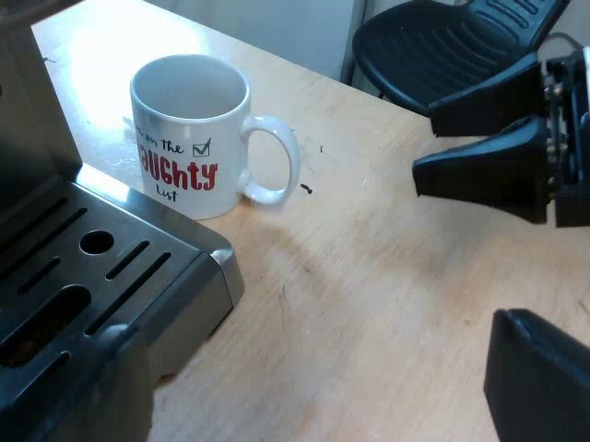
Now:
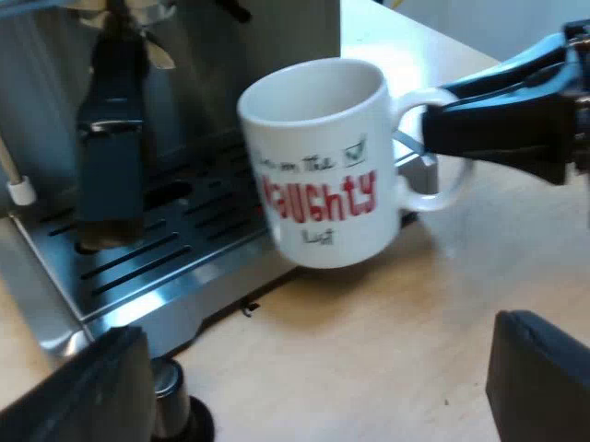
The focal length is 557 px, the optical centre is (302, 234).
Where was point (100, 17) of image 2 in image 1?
out of view
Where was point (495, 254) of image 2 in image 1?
[327, 348]
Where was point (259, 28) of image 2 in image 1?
out of view
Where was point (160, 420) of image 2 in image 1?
out of view
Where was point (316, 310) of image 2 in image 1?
out of view
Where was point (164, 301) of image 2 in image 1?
out of view
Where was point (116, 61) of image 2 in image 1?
out of view
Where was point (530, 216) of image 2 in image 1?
[355, 277]
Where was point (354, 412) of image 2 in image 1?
out of view
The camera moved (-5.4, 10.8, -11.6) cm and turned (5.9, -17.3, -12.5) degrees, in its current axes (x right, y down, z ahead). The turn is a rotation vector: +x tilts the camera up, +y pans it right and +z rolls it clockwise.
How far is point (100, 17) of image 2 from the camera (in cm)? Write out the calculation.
Same point in image 1: out of view, so can't triangulate
Depth by eye ~ 25.9 cm
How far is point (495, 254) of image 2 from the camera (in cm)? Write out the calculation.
Same point in image 1: (327, 348)
Lens distortion: small
Without the rotation = (327, 348) rotated by (-5.9, 17.3, 12.5) degrees = (470, 440)
Shift in y = 440 - 254 = 186 px
Pixels from centre = 440 - 234 = 206 px
Depth = (focal length * move down - pixels from centre * move ahead) / shift = (557 * 10.8 - 206 * (-11.6)) / 186 = (6015.6 - (-2389.6)) / 186 = 8405.2 / 186 = 45.2 cm
